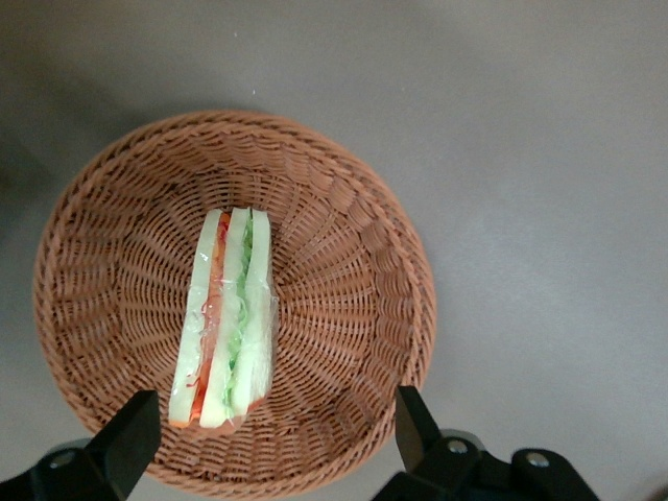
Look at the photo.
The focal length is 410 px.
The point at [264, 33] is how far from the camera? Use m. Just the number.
0.305
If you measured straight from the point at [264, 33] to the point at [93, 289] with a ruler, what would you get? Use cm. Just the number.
23.9
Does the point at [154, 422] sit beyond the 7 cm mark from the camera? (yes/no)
Yes
